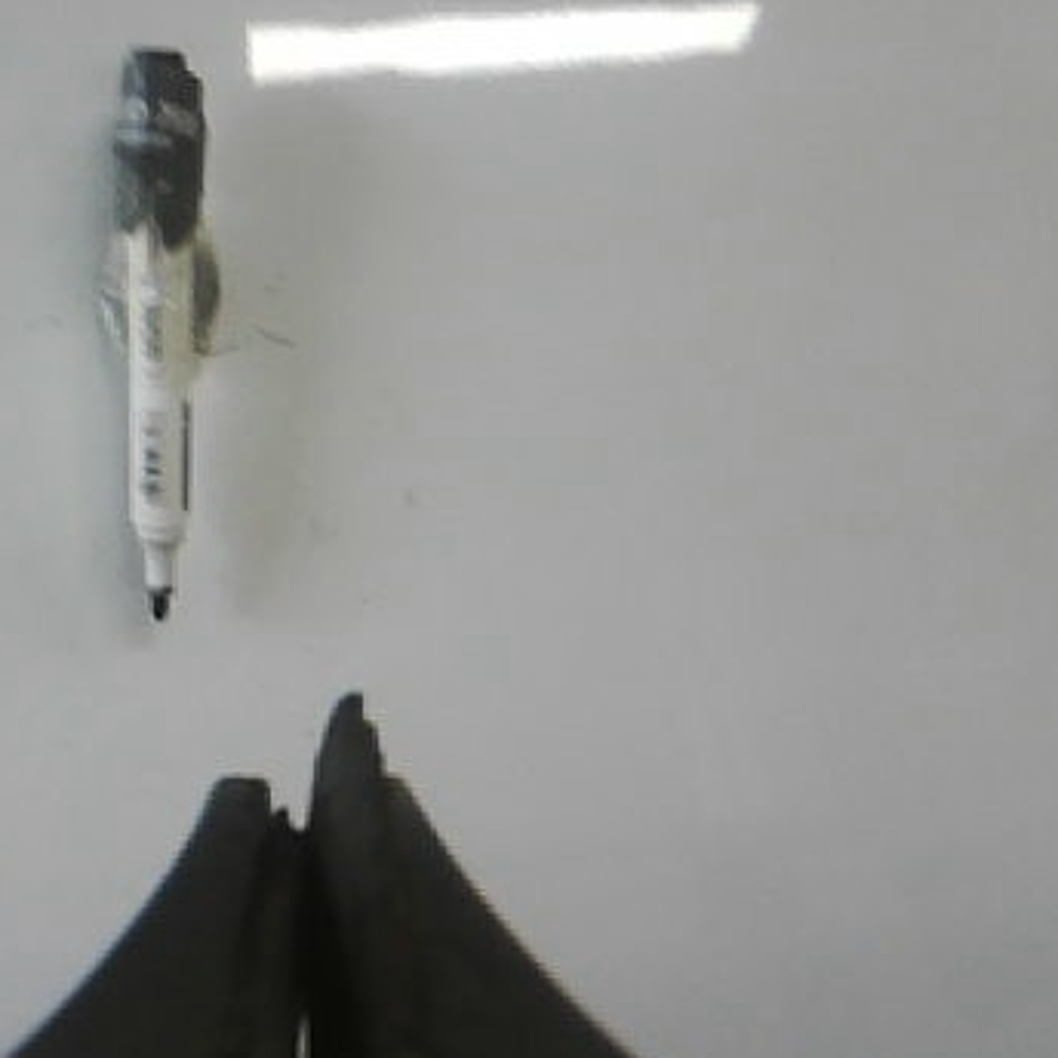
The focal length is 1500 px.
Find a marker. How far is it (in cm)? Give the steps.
Pixel: (161, 269)
Opposite edges: (161, 50), (161, 619)
Span in pixels = 619 - 50 = 569 px
Physical span ~ 14.0 cm
Depth = focal length * physical span / span in pixels = 1500 * 14.0 / 569 = 36.9 cm
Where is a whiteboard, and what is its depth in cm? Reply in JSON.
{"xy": [755, 441], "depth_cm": 40.8}
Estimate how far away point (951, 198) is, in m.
0.396
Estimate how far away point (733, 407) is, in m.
0.405
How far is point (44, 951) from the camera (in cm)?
42.7
